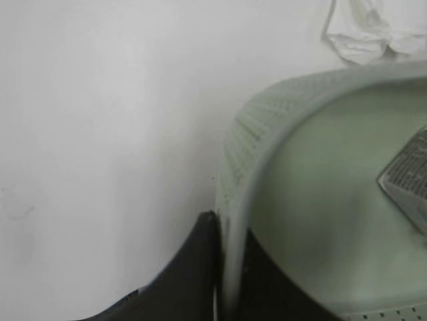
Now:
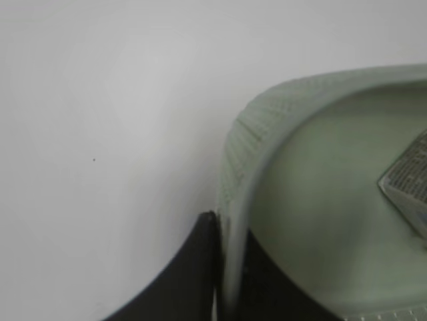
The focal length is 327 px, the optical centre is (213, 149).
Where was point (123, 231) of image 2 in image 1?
[16, 98]
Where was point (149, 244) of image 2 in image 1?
[53, 114]
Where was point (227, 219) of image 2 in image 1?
on the gripper
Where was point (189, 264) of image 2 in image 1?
on the gripper
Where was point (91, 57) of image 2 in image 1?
out of view
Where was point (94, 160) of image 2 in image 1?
out of view
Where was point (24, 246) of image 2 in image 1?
out of view
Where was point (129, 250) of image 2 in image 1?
[27, 123]
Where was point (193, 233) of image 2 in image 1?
on the gripper
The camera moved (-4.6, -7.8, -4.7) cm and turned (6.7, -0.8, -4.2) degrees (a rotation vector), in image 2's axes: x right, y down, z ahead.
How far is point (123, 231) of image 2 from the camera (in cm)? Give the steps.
Same point in image 1: (16, 98)
Lens distortion: small
Without the rotation = (16, 98) rotated by (-6.7, 0.8, 4.2) degrees = (28, 123)
Parallax in y = 123 - 231 = -108 px
Pixels from centre = 123 - 149 = -26 px
Depth = (focal length * move down - pixels from centre * move ahead) / parallax = (327 * (-7.8) - (-26) * (-4.7)) / (-108) = (-2550.6 - 122.2) / (-108) = -2672.8 / (-108) = 24.7 cm
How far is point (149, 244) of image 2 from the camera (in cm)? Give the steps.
Same point in image 1: (53, 114)
Lens distortion: small
Without the rotation = (53, 114) rotated by (-6.7, 0.8, 4.2) degrees = (61, 141)
Parallax in y = 141 - 244 = -103 px
Pixels from centre = 141 - 149 = -8 px
Depth = (focal length * move down - pixels from centre * move ahead) / parallax = (327 * (-7.8) - (-8) * (-4.7)) / (-103) = (-2550.6 - 37.6) / (-103) = -2588.2 / (-103) = 25.1 cm
